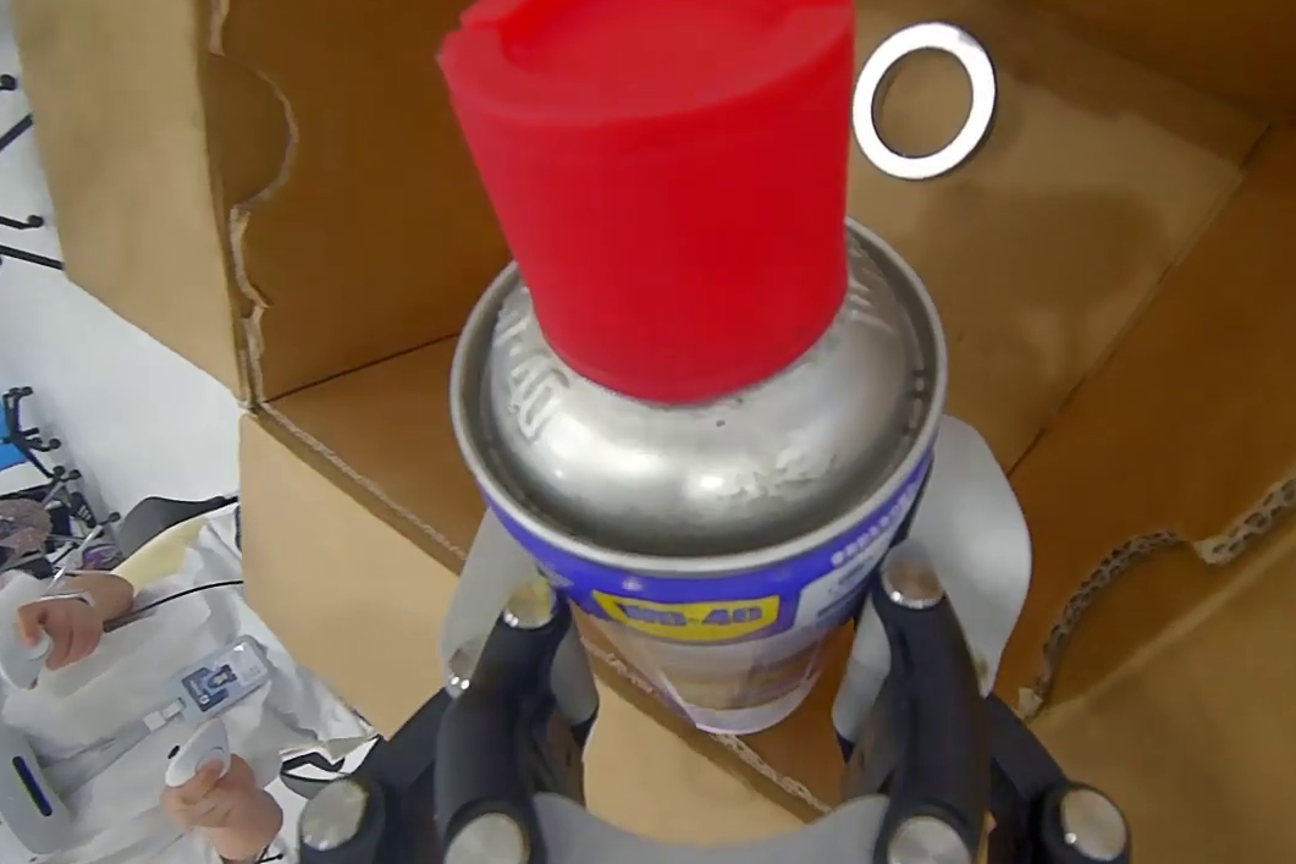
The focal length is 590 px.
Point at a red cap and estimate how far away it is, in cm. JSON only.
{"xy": [649, 103], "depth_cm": 4.2}
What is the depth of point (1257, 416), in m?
0.107
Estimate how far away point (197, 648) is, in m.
0.728
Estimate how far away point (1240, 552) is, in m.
0.097
